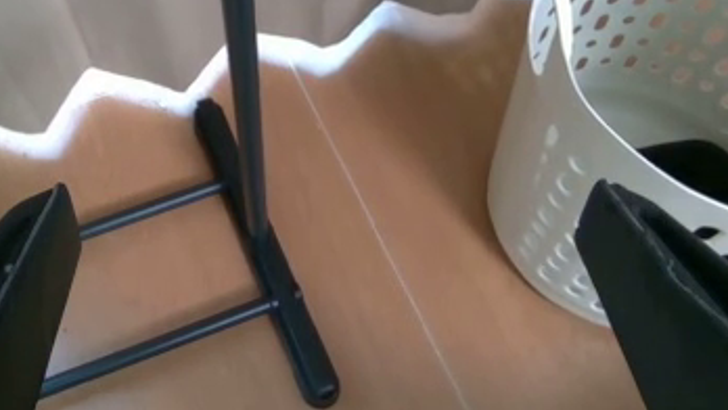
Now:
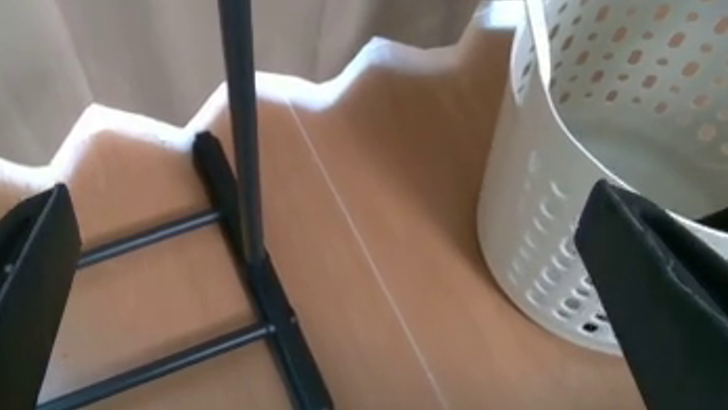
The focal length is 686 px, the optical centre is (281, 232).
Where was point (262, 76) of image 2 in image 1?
[265, 40]
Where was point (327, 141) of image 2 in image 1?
[332, 107]
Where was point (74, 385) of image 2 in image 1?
[77, 361]
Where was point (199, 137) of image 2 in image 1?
[201, 103]
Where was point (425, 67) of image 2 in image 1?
[437, 34]
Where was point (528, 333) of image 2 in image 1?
[538, 308]
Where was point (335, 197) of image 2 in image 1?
[342, 167]
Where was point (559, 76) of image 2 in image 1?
[577, 41]
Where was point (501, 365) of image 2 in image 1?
[510, 340]
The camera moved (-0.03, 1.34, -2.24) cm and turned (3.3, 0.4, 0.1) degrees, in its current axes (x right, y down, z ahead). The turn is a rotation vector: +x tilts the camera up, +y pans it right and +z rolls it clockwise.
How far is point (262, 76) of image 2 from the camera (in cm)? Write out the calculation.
In image 1: (265, 40)
Lens distortion: small
With the camera's turn undone = (265, 40) rotated by (-3.3, -0.4, -0.1) degrees = (260, 82)
Disparity in y = 82 − 76 = 6 px, too small to triangulate
Depth ≈ 96.4 cm
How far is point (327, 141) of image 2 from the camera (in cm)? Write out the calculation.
In image 1: (332, 107)
Lens distortion: small
With the camera's turn undone = (332, 107) rotated by (-3.3, -0.4, -0.1) degrees = (327, 147)
Disparity in y = 147 − 141 = 6 px, too small to triangulate
Depth ≈ 92.6 cm
